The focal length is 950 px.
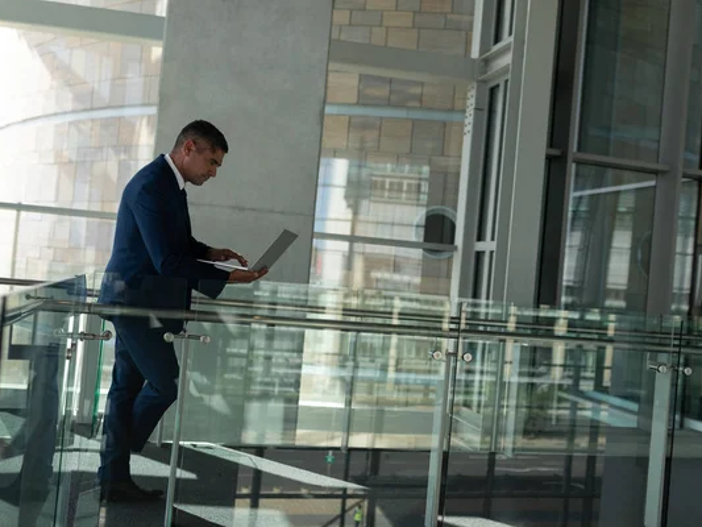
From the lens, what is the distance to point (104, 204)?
1011cm

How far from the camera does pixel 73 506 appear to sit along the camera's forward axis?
13.9 ft

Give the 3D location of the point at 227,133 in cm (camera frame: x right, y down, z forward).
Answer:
(-98, -102, 747)

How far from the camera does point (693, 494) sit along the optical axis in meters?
5.07

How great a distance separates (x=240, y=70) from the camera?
294 inches

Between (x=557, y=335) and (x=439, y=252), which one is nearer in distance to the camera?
(x=557, y=335)

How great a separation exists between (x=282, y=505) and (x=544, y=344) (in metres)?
1.55

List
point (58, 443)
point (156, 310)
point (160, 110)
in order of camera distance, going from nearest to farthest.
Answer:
point (58, 443), point (156, 310), point (160, 110)

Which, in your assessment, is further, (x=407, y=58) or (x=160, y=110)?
(x=407, y=58)

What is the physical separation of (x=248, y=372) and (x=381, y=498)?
90cm

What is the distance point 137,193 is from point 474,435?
2039 mm

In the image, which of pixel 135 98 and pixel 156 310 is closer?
pixel 156 310

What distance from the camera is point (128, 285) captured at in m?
4.29

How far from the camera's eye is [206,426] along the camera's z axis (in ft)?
14.6

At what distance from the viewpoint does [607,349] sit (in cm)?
498

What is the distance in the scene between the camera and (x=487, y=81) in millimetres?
9897

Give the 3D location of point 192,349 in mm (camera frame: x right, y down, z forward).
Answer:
(-733, 400, 4388)

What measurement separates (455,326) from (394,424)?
22.4 inches

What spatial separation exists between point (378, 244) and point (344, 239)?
0.37 m

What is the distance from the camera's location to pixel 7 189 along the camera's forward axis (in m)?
9.93

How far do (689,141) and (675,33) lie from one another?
3.60ft

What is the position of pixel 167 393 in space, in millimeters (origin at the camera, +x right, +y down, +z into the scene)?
(-846, 600, 4371)

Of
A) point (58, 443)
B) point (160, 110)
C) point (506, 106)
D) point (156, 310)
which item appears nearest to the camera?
point (58, 443)
